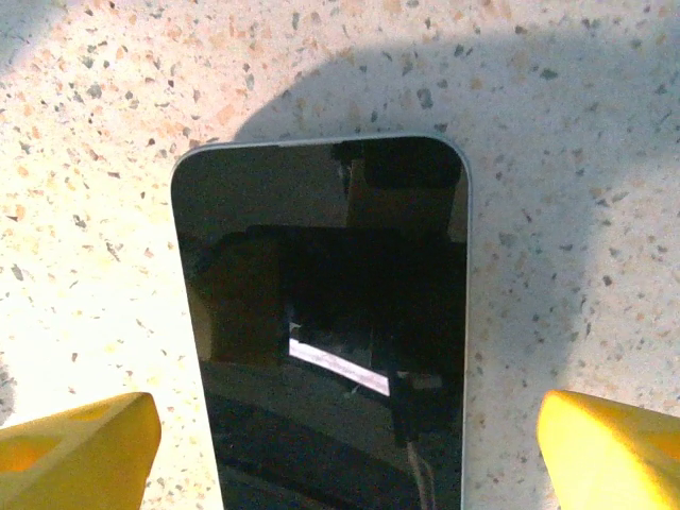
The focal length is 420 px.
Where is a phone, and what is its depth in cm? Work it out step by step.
Pixel: (324, 252)
Endpoints: (192, 321), (466, 321)
Size in pixels = 466 - 192 = 274 px
Actual size ≈ 7.3 cm
Depth = focal length · actual size / size in pixels = 420 · 7.3 / 274 = 11.2 cm
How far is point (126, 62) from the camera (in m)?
0.103
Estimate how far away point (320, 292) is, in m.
0.106
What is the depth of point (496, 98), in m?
0.097
